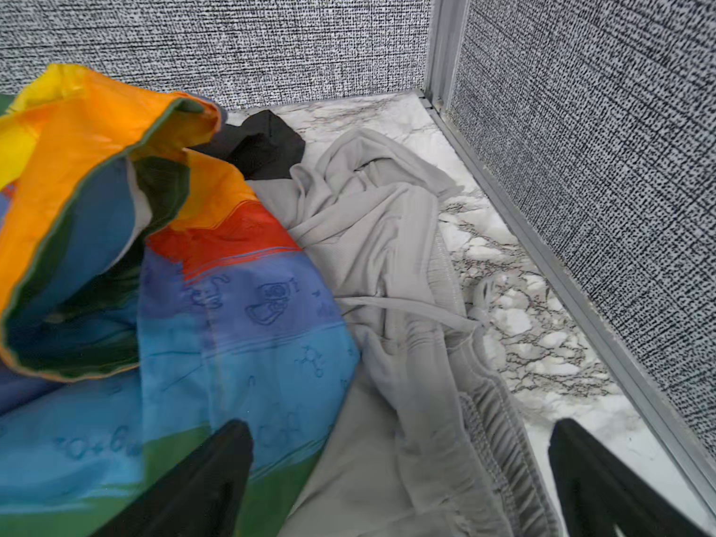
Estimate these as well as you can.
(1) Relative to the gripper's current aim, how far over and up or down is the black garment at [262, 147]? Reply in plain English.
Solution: Jog 5.3 inches to the left and 1.5 inches up.
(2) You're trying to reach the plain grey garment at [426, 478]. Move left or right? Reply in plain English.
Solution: Right, no doubt.
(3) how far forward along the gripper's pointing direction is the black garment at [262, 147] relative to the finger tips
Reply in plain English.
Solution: Looks like 10.4 inches.
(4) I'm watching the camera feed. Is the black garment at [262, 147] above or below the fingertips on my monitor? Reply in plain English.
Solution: In the 2D image, the black garment at [262, 147] is above the fingertips.
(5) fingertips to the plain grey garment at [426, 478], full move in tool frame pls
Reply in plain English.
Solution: The hand-frame displacement from the fingertips to the plain grey garment at [426, 478] is 0.6 inches to the right, 3.6 inches down and 1.7 inches forward.
